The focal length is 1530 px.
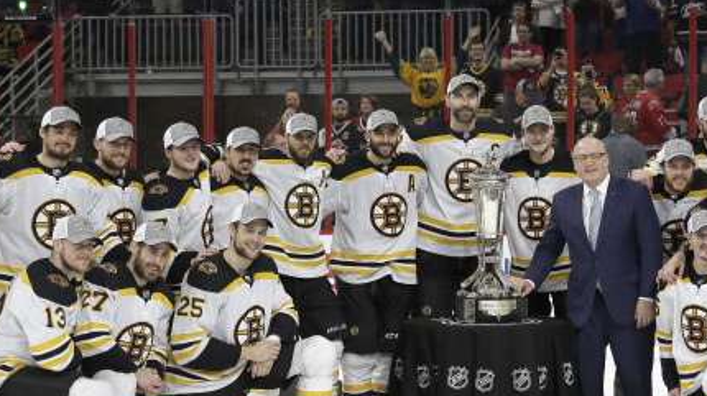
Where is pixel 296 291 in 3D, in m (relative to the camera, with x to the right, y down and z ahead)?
(-0.26, 0.43, 7.00)

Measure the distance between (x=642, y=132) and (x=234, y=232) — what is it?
182 inches

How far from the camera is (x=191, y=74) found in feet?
37.6

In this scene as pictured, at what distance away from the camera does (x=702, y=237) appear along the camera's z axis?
6.38m

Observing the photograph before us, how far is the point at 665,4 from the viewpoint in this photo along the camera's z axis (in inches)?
411

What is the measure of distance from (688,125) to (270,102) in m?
2.97

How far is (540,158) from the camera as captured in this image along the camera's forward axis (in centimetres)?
705

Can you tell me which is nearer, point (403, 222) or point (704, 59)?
point (403, 222)

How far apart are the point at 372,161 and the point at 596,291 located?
1.19 m

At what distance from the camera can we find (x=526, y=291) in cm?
672

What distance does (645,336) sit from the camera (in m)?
6.75

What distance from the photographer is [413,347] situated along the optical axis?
6609 mm

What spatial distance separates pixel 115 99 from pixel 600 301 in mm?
5811

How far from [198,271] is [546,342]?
150 cm

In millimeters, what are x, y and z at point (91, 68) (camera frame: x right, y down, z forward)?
(-1992, -986, 11715)

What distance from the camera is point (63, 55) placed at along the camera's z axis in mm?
11650

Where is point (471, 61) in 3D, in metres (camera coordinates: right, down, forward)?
(0.82, -0.95, 10.72)

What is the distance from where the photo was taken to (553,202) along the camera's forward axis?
6902 mm

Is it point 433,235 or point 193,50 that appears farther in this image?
point 193,50

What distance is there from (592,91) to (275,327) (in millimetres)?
4610

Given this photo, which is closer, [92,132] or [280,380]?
[280,380]
